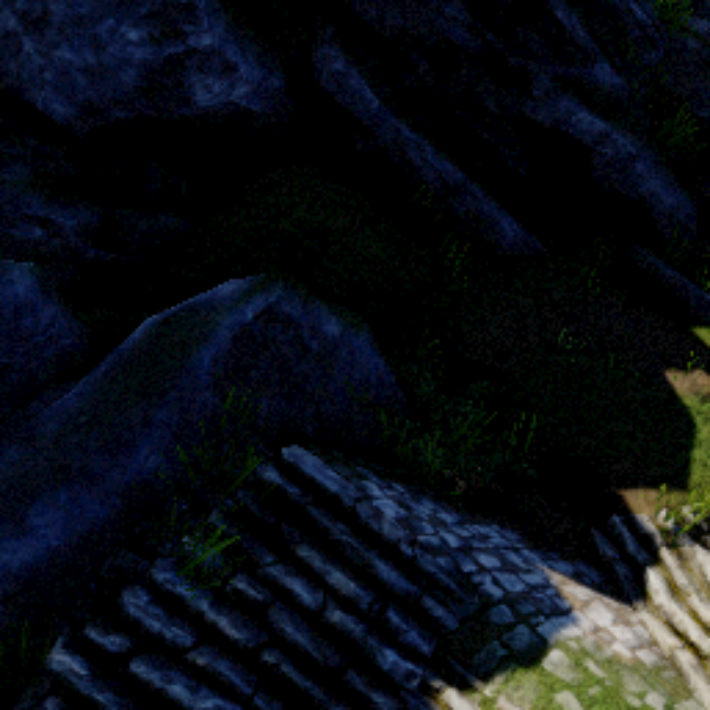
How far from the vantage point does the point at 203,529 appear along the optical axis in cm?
781

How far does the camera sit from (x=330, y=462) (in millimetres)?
8722

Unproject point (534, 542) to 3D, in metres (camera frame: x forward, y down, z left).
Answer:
(9.64, 2.16, -2.05)

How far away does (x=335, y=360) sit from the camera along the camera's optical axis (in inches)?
375

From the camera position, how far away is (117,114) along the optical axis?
10531 mm

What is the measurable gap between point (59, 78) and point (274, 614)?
21.0 feet

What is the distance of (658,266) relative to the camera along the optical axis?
1301 cm

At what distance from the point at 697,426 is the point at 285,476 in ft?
21.1

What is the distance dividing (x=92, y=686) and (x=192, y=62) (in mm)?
6915

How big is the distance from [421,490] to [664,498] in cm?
357

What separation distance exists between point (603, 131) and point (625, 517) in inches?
201

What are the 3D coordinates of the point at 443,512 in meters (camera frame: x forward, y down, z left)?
(9.12, 1.70, -0.95)

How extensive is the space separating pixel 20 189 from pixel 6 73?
1214 millimetres

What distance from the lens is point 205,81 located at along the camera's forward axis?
1061cm

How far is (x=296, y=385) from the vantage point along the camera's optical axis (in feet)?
30.0

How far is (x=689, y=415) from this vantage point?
1176 centimetres

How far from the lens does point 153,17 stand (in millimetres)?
10358

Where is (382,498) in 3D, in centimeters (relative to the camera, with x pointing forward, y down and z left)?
(844, 143, -29)
